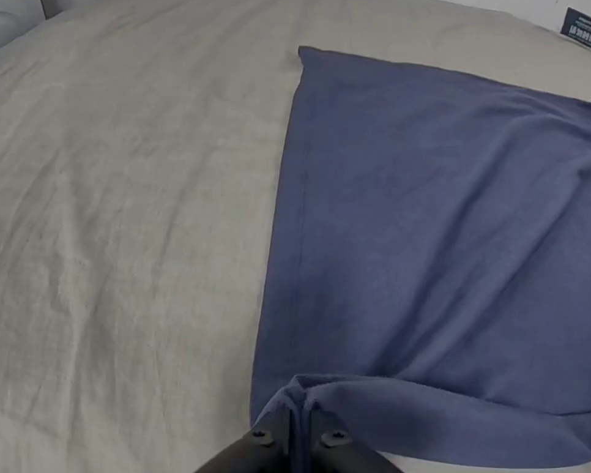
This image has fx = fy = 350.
less depth (the spot at (330, 15) vs the spot at (476, 227)) = spot at (476, 227)
less depth (the spot at (25, 237) vs the spot at (66, 111)) = spot at (25, 237)
less depth (the spot at (329, 28) vs the spot at (243, 161)) = spot at (243, 161)
camera range to the spot at (187, 17) (centimetres) = 55.1
